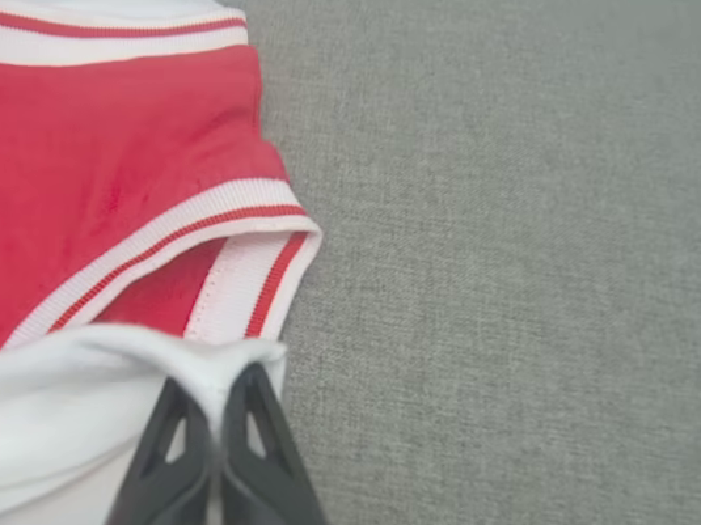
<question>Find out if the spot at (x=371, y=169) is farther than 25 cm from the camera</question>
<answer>no</answer>
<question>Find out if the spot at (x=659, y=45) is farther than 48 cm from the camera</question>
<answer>no</answer>
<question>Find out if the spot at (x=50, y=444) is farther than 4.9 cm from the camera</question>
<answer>yes</answer>
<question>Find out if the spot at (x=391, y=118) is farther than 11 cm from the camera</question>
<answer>yes</answer>
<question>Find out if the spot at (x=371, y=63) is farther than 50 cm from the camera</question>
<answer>no</answer>
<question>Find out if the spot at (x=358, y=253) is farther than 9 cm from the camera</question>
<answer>yes</answer>
